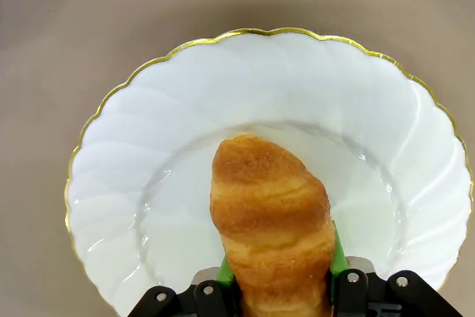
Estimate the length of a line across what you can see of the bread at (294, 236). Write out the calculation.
Physical size: about 4.3 cm
Endpoints: (226, 253), (333, 227)
Size in pixels = sqrt((333 - 226)^2 + (253 - 227)^2) = 110 px
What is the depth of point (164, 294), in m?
0.10
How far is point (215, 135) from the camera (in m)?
0.13
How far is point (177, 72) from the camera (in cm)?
11.1
